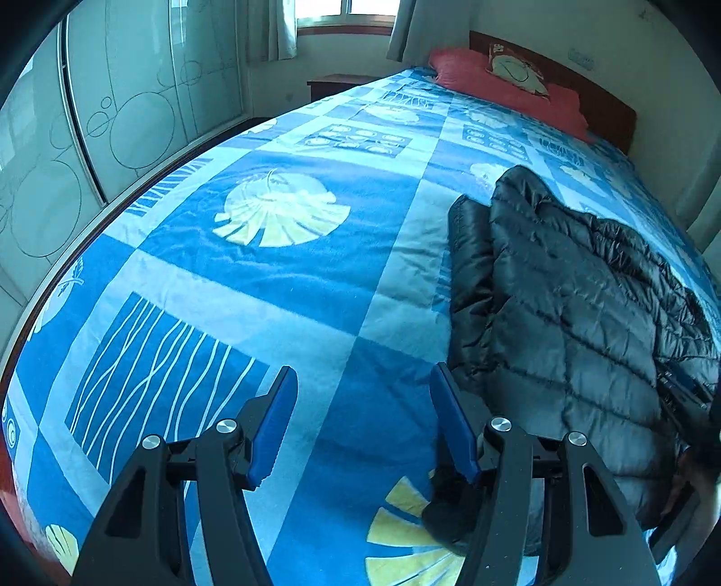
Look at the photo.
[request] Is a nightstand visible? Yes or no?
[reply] yes
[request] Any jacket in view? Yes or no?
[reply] yes
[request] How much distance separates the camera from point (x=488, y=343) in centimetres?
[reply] roughly 13.6 centimeters
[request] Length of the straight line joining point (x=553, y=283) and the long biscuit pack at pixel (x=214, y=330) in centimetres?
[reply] I'd need a view that shows the long biscuit pack, and this one doesn't.
